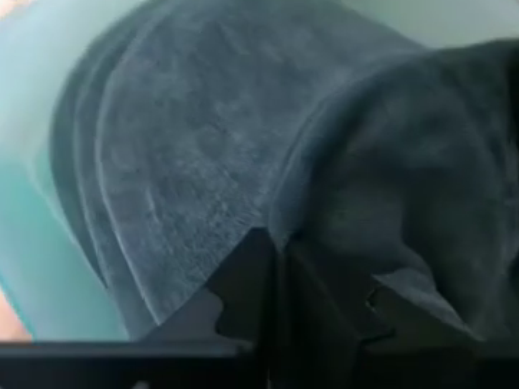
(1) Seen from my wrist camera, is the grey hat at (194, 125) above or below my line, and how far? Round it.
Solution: 2 centimetres up
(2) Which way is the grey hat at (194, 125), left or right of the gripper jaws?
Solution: left
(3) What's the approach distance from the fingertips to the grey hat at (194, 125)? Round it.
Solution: about 4 centimetres
